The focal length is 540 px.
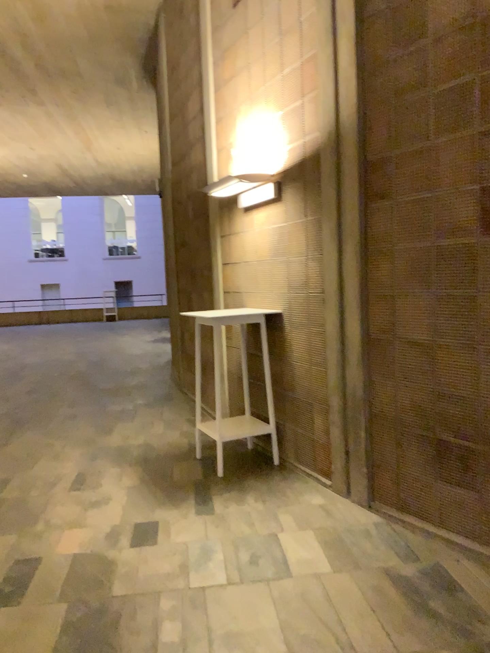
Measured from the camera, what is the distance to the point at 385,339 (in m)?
3.09

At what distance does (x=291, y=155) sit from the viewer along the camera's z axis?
3.66 meters

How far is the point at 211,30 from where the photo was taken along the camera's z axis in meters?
4.78

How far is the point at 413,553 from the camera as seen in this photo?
2.73 metres

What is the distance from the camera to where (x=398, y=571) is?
2.58 m

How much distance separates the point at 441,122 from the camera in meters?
2.66

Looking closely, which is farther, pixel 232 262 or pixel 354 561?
pixel 232 262

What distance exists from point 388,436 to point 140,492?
65.7 inches

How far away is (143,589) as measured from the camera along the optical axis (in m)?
2.53

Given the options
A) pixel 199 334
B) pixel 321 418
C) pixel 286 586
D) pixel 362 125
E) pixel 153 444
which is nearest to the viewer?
pixel 286 586

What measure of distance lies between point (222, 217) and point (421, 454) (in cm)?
284

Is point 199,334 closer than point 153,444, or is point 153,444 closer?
point 199,334

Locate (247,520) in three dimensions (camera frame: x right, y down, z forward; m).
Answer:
(0.02, 1.17, 3.17)

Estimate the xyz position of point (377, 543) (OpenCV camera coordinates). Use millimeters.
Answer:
(700, 1173, 2848)

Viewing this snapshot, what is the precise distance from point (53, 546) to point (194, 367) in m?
1.72

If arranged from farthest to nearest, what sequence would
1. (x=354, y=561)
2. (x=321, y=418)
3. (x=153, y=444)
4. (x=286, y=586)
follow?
(x=153, y=444) → (x=321, y=418) → (x=354, y=561) → (x=286, y=586)

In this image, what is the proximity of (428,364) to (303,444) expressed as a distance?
4.31ft

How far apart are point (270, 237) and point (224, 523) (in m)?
2.05

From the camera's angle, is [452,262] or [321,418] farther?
[321,418]

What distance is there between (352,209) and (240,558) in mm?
2020

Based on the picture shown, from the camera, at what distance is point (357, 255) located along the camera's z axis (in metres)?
3.21

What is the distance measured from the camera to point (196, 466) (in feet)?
13.2

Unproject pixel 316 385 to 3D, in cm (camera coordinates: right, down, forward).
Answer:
(48, 44, 364)
